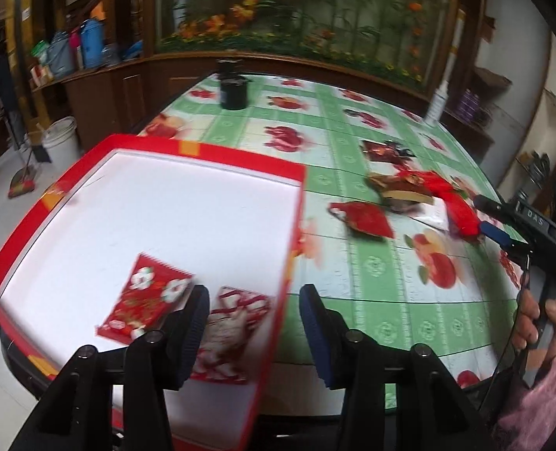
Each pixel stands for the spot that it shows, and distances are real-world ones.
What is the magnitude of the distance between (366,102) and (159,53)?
1235 millimetres

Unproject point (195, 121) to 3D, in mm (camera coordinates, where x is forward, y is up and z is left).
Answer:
(372, 182, 140)

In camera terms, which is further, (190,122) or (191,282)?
(190,122)

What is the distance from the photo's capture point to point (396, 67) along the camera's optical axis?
112.7 centimetres

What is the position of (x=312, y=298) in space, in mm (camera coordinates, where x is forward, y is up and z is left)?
(101, -32, -15)

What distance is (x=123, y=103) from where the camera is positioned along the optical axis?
1099mm

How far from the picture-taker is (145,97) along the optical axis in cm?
117.7

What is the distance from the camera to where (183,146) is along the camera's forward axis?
0.250 m

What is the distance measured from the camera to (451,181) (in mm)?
389

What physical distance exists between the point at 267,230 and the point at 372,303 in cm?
11.5

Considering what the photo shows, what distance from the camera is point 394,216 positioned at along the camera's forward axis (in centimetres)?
27.8

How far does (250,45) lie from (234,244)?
4.473ft

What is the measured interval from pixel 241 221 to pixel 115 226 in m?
0.121

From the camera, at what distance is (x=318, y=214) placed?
0.843 ft

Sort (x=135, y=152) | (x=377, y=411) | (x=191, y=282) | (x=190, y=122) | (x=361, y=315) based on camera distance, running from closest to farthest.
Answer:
1. (x=377, y=411)
2. (x=191, y=282)
3. (x=361, y=315)
4. (x=135, y=152)
5. (x=190, y=122)

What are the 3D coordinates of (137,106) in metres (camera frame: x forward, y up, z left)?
(1.177, 0.757, 0.855)

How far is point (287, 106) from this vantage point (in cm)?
47.1

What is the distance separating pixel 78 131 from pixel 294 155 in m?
1.723

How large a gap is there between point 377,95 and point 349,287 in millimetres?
1400

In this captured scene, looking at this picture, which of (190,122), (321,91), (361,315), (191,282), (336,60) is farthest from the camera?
(336,60)

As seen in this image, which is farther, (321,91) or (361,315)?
(321,91)

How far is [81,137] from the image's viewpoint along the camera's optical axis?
3.898 ft

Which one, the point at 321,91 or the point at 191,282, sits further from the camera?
the point at 321,91
